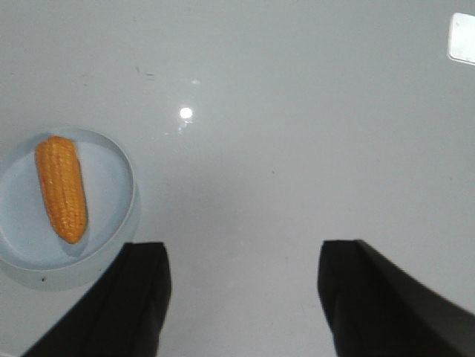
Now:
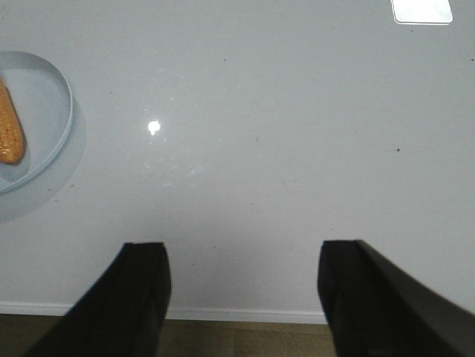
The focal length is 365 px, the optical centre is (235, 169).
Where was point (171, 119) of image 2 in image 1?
[215, 221]
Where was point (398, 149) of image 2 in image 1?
hidden
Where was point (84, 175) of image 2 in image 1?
hidden
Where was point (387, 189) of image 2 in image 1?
hidden
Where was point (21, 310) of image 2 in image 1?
out of view
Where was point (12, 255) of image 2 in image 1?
hidden
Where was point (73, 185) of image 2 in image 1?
hidden
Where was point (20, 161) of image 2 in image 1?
[81, 236]
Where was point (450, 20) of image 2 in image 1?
out of view
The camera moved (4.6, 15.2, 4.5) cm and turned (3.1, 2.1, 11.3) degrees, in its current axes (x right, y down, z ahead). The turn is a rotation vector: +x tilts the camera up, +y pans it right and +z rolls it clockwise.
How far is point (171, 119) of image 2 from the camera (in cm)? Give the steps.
Same point in image 1: (215, 221)
Lens distortion: small
Corrected for the turn = (215, 221) rotated by (-3.1, -2.1, -11.3) degrees = (214, 246)
Shift in y = 246 − 119 = 127 px
Pixels from centre = 246 − 169 = 77 px
Depth = (focal length × move down − pixels from centre × move ahead) / shift = (365 × 15.2 − 77 × 4.5) / 127 = (5548 − 346.5) / 127 = 5201.5 / 127 = 41.0 cm
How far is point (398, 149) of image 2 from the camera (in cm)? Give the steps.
Same point in image 1: hidden, so can't triangulate
Estimated depth ≈ 39.4 cm
